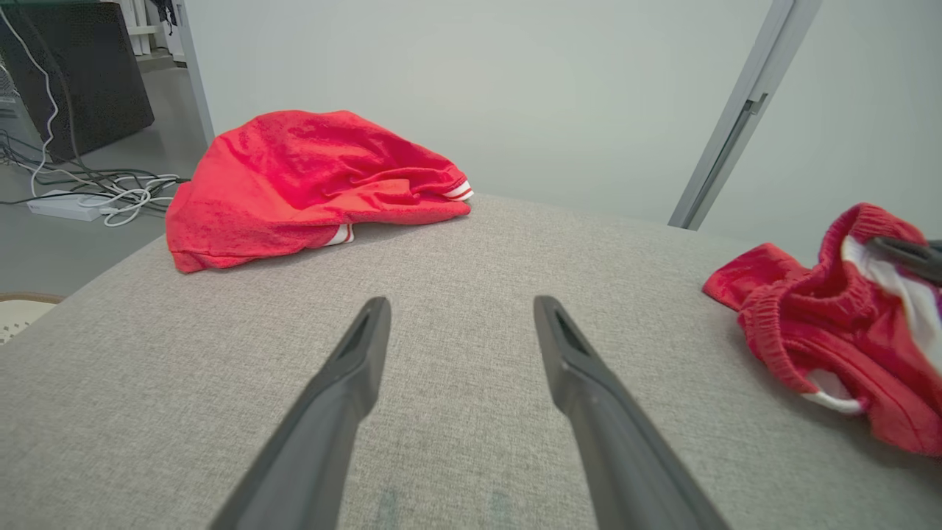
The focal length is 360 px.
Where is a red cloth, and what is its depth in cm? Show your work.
Position in the image: (305, 174)
Edge pixels: (169, 207), (430, 150)
Size in the image = √((430 − 169)² + (207 − 150)²) = 267 px
True size ≈ 22.5 cm
Distance from the camera = focal length × true size ÷ size in the image = 360 × 22.5 ÷ 267 = 30.3 cm
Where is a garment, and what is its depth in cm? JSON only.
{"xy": [839, 319], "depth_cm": 20.4}
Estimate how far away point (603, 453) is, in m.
0.06
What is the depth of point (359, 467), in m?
0.17
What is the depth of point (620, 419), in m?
0.07
